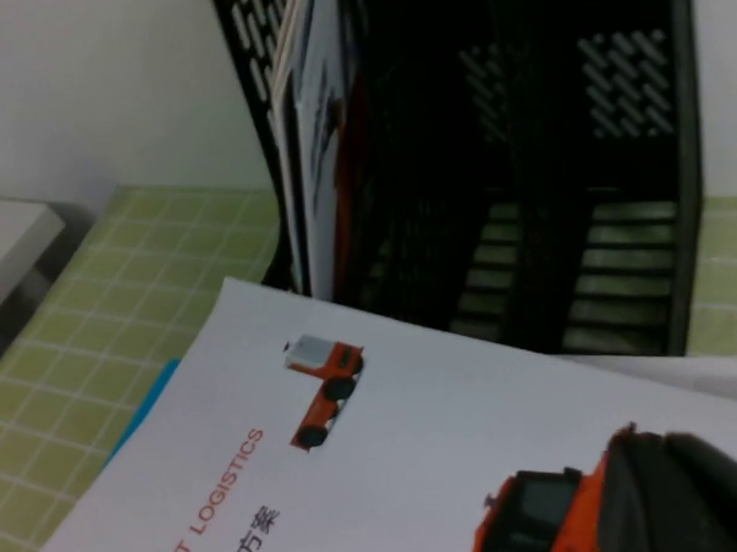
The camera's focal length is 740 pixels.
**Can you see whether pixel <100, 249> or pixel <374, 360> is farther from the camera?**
Pixel <100, 249>.

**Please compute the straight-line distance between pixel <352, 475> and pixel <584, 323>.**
24.8 cm.

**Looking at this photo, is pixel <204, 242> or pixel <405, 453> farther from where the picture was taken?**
Pixel <204, 242>.

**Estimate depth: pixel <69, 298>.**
68.9 cm.

